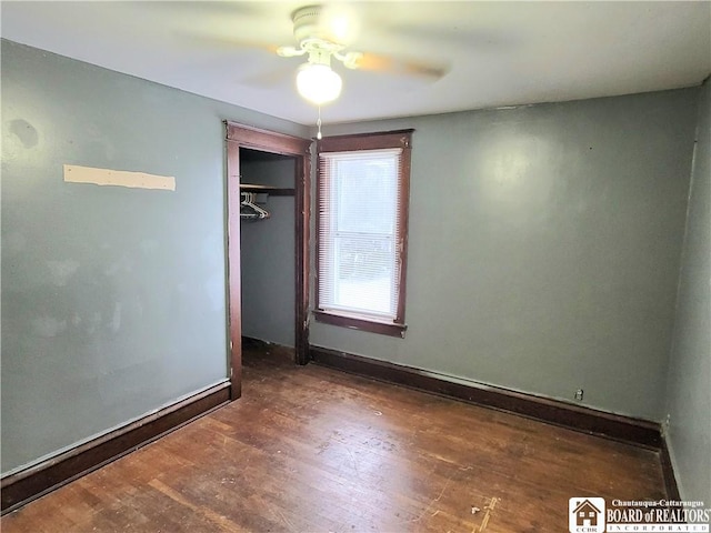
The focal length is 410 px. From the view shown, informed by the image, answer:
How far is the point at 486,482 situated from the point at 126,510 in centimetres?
200

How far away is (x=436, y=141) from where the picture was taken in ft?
11.5

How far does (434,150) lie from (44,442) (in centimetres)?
333

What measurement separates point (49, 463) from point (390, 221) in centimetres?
293

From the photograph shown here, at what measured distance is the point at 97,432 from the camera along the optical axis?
2.54 metres

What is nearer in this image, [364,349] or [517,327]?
[517,327]

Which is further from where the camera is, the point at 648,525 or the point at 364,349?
the point at 364,349

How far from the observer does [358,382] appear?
3.92 metres

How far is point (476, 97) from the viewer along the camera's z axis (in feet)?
9.61

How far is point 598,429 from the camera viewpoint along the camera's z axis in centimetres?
301

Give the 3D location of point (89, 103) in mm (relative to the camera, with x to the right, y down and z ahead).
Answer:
(-1536, -939, 2393)

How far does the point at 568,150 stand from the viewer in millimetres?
2988

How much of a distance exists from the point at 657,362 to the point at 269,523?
2667 mm

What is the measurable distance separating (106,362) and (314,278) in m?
2.10

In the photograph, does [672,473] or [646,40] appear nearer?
[646,40]

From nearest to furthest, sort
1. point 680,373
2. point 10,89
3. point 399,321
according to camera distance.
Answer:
point 10,89 → point 680,373 → point 399,321

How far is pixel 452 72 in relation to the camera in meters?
2.42

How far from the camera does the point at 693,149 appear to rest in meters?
2.61

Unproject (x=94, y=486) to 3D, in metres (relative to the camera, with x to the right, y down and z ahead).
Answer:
(-1.48, 1.26, 2.36)

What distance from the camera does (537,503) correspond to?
227 cm

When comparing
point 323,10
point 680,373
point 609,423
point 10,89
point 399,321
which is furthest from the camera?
point 399,321

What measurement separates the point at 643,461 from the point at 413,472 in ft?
5.01

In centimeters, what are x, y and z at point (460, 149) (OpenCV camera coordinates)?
(86, -96, 340)
